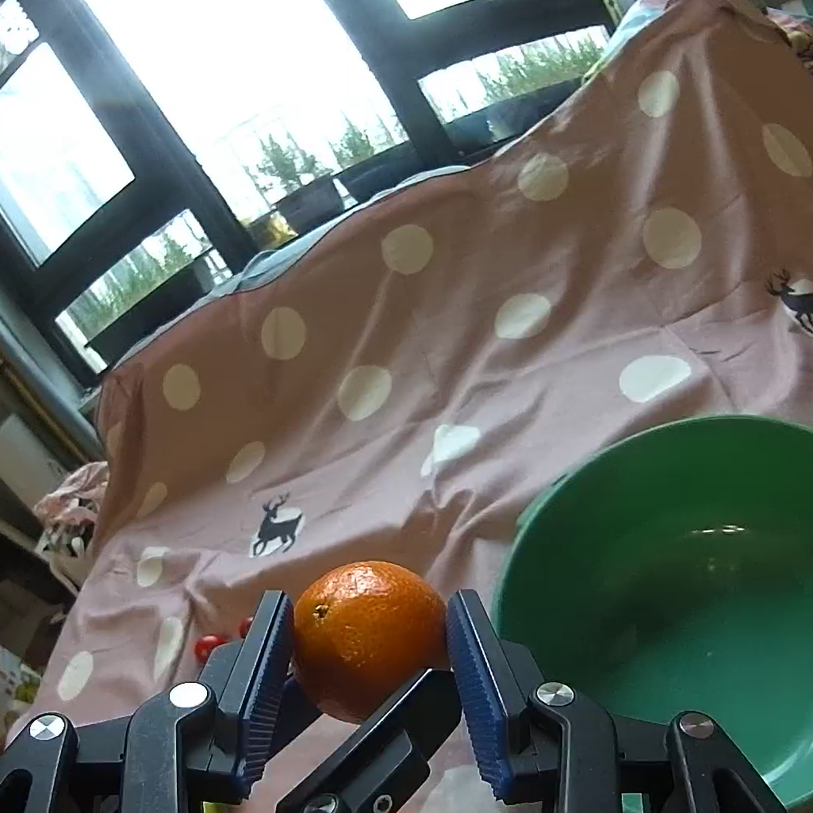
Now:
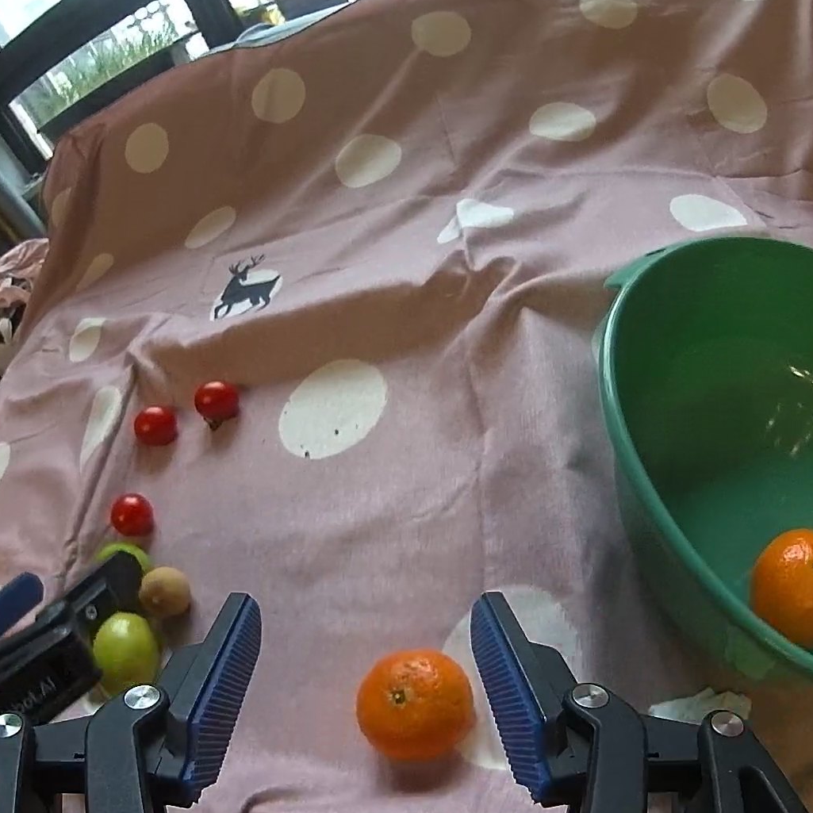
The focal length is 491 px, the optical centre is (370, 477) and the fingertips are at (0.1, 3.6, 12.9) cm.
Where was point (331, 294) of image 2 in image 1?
[335, 540]
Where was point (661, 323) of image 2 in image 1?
[576, 535]
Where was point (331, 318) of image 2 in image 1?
[337, 560]
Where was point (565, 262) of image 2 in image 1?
[521, 477]
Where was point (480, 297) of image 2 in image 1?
[446, 531]
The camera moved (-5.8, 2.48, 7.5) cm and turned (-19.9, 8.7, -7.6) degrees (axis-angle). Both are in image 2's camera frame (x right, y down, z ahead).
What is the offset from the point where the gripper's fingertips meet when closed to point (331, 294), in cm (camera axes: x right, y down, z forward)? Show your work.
Match in image 1: (335, 540)
Lens distortion: small
Without the rotation = (335, 540) rotated by (19.9, -8.7, 7.6) degrees = (260, 356)
Shift in x = 260 − 331 = -71 px
Pixels from centre = 260 − 370 = -110 px
Depth = (focal length × move right − pixels from centre × move ahead) ÷ shift = (491 × (-5.8) − (-110) × 7.5) ÷ (-71) = (-2847.8 − (-825)) ÷ (-71) = -2022.8 ÷ (-71) = 28.5 cm
Right of the camera ≈ -2.4 cm
Down from the camera ≈ -11.2 cm
From the fingertips = (right, down, depth) − fingertips = (-2.4, -11.2, 28.5) − (0.1, 3.6, 12.9) = (-2.5, -14.8, 15.6) cm
Between the fingers? no
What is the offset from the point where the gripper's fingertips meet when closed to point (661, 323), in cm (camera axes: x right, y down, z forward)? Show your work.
Match in image 1: (576, 535)
Lens distortion: too large to triangulate
Depth by eye ≈ 18.1 cm
Right of the camera ≈ 12.9 cm
Down from the camera ≈ -6.8 cm
From the fingertips = (right, down, depth) − fingertips = (12.9, -6.8, 18.1) − (0.1, 3.6, 12.9) = (12.8, -10.4, 5.2) cm
Between the fingers? no
